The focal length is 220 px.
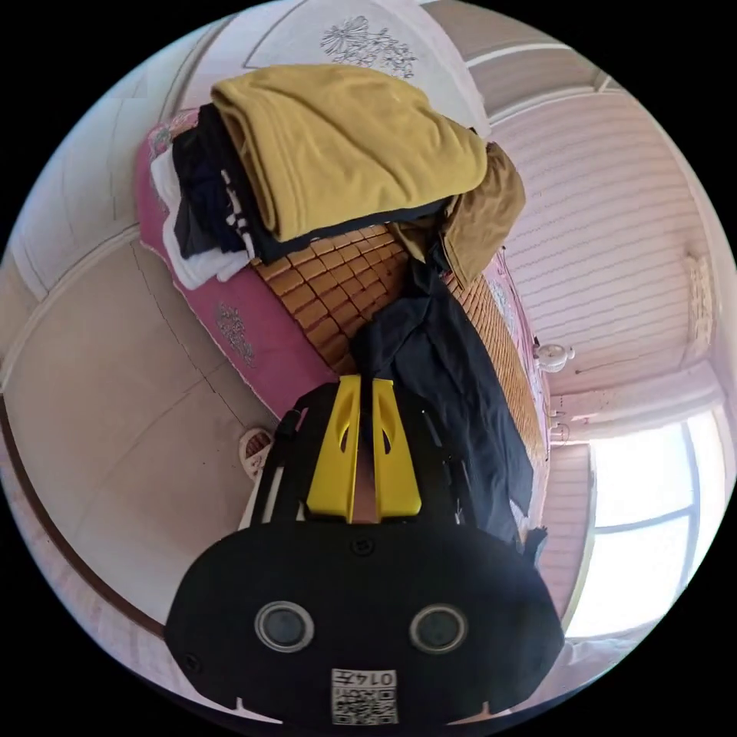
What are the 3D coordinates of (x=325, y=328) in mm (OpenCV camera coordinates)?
(-50, -51, 232)

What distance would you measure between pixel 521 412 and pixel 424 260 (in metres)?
0.737

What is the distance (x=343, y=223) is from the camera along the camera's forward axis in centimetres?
17.7

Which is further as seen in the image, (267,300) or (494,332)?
(494,332)

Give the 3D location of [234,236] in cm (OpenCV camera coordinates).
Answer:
(-11.9, -12.1, 14.3)

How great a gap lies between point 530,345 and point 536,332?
751 mm

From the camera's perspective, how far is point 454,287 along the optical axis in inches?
19.55

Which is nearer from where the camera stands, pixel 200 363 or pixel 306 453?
pixel 306 453

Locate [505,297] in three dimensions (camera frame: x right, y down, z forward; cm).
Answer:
(76.1, -43.8, 103.3)

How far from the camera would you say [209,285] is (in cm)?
24.5

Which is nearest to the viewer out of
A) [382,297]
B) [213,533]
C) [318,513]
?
[318,513]

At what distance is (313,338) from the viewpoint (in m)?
0.223

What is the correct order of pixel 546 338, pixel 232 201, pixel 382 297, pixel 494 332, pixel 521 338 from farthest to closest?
pixel 546 338 → pixel 521 338 → pixel 494 332 → pixel 382 297 → pixel 232 201

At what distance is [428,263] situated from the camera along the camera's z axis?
1.234 ft

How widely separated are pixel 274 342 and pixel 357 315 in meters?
0.106

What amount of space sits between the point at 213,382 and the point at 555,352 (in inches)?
72.76

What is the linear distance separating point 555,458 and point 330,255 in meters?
2.446

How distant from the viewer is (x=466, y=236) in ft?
1.082

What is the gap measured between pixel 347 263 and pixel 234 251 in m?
0.152

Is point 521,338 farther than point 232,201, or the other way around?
point 521,338

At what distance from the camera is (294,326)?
0.710 ft

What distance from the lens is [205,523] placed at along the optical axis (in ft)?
1.331

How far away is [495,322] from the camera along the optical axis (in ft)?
2.376
